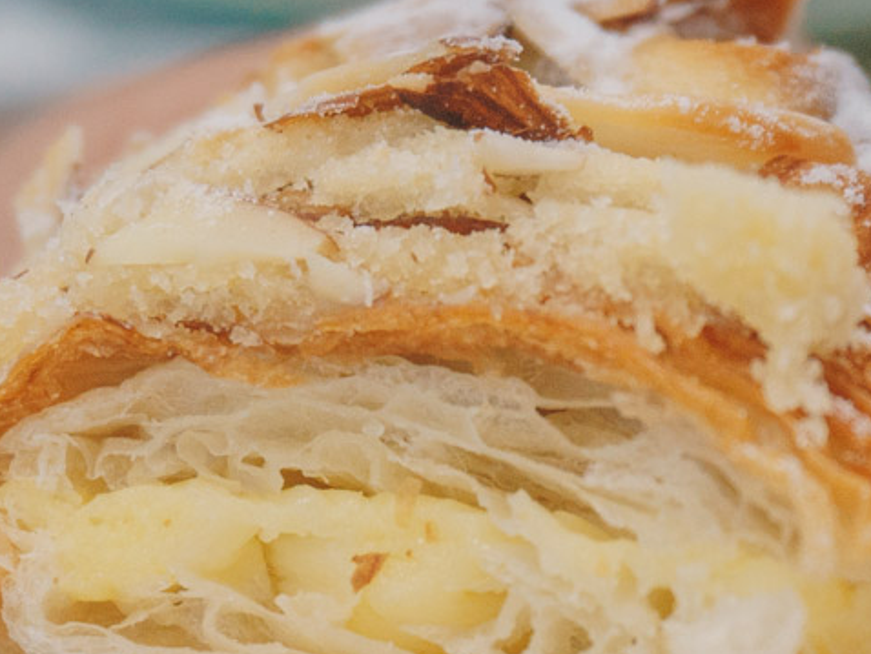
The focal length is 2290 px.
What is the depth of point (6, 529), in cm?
14.1
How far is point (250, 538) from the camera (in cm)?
14.2
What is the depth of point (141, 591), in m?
0.139
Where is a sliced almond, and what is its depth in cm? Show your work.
Location: (704, 128)
Opposite edges: (543, 91), (850, 146)
Size in the image = √((850 − 543)² + (146 − 91)²) = 312 px
Actual size ≈ 1.9 cm
Depth = focal length × actual size ÷ size in the image = 2290 × 1.9 ÷ 312 = 13.9 cm
